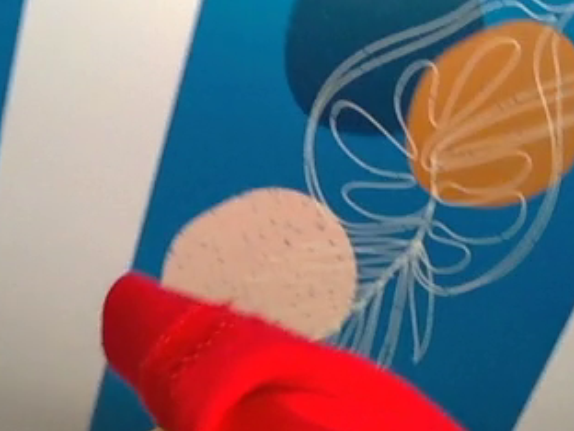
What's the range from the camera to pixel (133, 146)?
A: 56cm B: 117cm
A
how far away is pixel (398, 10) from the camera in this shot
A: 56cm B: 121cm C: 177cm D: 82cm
A
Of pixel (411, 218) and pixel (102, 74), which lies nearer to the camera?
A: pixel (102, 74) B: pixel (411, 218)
A
